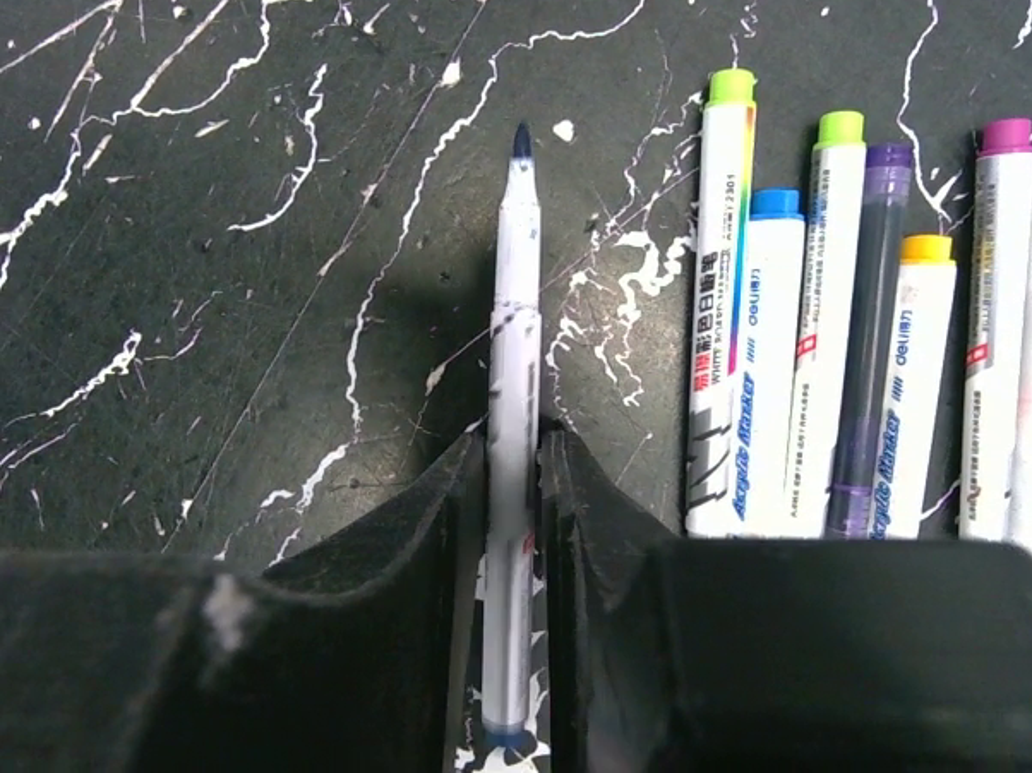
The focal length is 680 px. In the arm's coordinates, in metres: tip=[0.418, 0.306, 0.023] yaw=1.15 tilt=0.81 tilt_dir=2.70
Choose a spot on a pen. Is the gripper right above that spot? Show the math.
Pen: pixel (516, 319)
Going straight down, the gripper lands at: (513, 443)
Error right in the picture ≈ 0.000 m
Error up in the picture ≈ 0.027 m
Picture right, in the arm's axes = (cos(yaw), sin(yaw)) = (cos(1.15), sin(1.15)) = (0.408, 0.913)
Picture up, in the arm's axes = (-sin(yaw), cos(yaw)) = (-0.913, 0.408)
Move = error right × picture right + error up × picture up = 0.000 × (0.408, 0.913) + 0.027 × (-0.913, 0.408) = (-0.025, 0.011) m
Goal = tip + move = (0.418, 0.306) + (-0.025, 0.011) = (0.393, 0.317) m
Length of the move = √((-0.025)² + 0.011²) = 0.027 m
Lined up (within 0.02 m)? 0.027 ≥ 0.02, so no
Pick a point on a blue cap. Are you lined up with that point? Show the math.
Blue cap: pixel (775, 203)
Going straight down, the gripper lands at: (513, 443)
Error right in the picture ≈ 0.054 m
Error up in the picture ≈ 0.053 m
Picture right, in the arm's axes = (cos(yaw), sin(yaw)) = (cos(1.15), sin(1.15)) = (0.408, 0.913)
Picture up, in the arm's axes = (-sin(yaw), cos(yaw)) = (-0.913, 0.408)
Move = error right × picture right + error up × picture up = 0.054 × (0.408, 0.913) + 0.053 × (-0.913, 0.408) = (-0.026, 0.071) m
Goal = tip + move = (0.418, 0.306) + (-0.026, 0.071) = (0.392, 0.377) m
Length of the move = √((-0.026)² + 0.071²) = 0.076 m
Lined up (within 0.02 m)? 0.076 ≥ 0.02, so no
